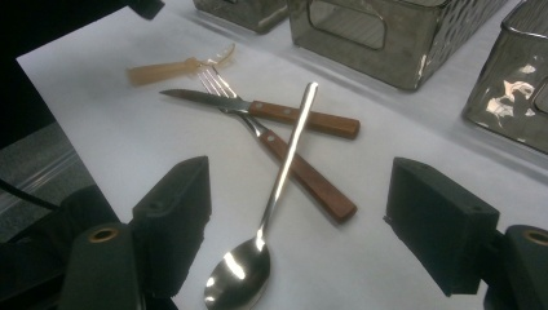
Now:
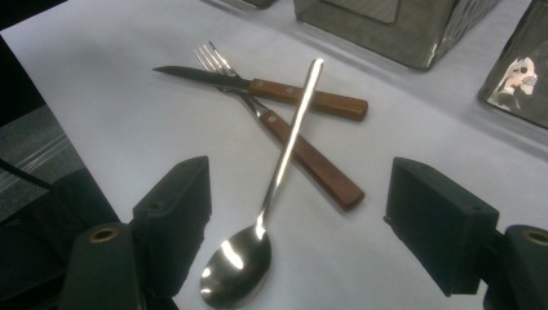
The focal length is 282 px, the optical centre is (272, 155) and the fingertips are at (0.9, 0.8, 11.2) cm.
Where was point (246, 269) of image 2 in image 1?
[247, 279]
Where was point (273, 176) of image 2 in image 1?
[272, 191]
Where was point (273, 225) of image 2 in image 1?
[272, 238]
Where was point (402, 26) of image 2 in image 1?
[389, 51]
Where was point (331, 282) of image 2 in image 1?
[327, 290]
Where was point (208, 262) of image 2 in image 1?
[212, 273]
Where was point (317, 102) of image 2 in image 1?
[312, 122]
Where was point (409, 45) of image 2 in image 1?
[397, 68]
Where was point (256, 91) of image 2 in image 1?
[256, 112]
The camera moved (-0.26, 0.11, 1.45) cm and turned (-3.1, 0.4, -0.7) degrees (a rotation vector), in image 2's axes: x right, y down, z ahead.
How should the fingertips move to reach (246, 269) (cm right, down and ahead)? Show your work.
In image 1: (247, 279)
Lens distortion: small
With the camera's turn undone = (247, 279) rotated by (3.1, -0.4, 0.7) degrees = (244, 261)
Parallax in y = 261 − 269 = -8 px, too small to triangulate
Depth by eye ≈ 15.1 cm
Right of the camera = (x − centre x) × depth ÷ focal length = (246 − 272) × 15.1 ÷ 282 = -1.4 cm
Down from the camera = (y − centre y) × depth ÷ focal length = (269 − 155) × 15.1 ÷ 282 = 6.1 cm
Offset = (right, down, depth) − fingertips = (-1.4, 6.1, 15.1) − (0.9, 0.8, 11.2) = (-2.3, 5.3, 3.9) cm
Between the fingers? no
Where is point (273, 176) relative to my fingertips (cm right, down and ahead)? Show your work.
In image 1: (272, 191)
Lens distortion: small
With the camera's turn undone = (272, 191) rotated by (3.1, -0.4, 0.7) degrees = (270, 176)
Parallax in x = 270 − 273 = -3 px, too small to triangulate
Depth by eye ≈ 18.8 cm
Right of the camera = (x − centre x) × depth ÷ focal length = (273 − 272) × 18.8 ÷ 282 = 0.1 cm
Down from the camera = (y − centre y) × depth ÷ focal length = (176 − 155) × 18.8 ÷ 282 = 1.4 cm
Offset = (right, down, depth) − fingertips = (0.1, 1.4, 18.8) − (0.9, 0.8, 11.2) = (-0.8, 0.6, 7.6) cm
Between the fingers? no
